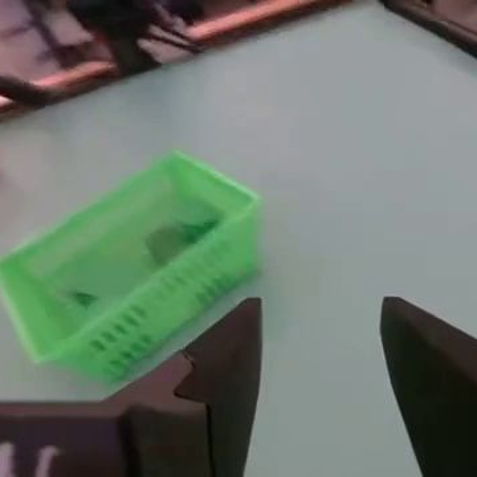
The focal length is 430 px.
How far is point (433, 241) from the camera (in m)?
0.28
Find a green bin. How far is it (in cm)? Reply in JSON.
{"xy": [121, 276], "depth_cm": 30.6}
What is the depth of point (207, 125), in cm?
45.9
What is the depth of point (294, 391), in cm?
22.8
